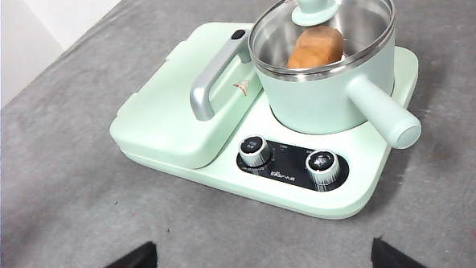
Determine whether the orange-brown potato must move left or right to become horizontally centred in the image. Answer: left
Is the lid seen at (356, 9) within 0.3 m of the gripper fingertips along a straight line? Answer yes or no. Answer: no
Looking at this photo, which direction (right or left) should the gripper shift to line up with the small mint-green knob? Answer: right
